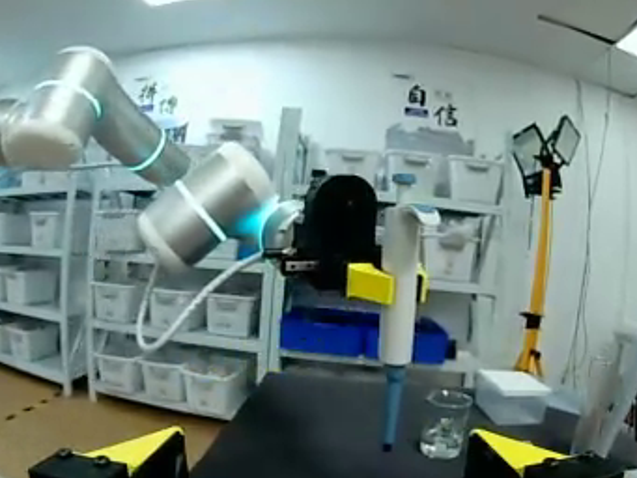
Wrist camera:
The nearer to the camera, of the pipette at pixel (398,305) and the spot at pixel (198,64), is the pipette at pixel (398,305).
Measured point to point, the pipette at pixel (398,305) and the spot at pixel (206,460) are 1.0 feet apart.
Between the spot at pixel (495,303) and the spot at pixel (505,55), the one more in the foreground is the spot at pixel (495,303).
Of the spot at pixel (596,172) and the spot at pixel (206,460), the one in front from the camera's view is the spot at pixel (206,460).
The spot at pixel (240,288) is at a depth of 8.0 feet.
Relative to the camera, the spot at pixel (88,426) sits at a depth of 5.7 feet.
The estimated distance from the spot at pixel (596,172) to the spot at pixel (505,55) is 3.6 feet.
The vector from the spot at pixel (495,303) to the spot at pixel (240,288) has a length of 5.0 feet.
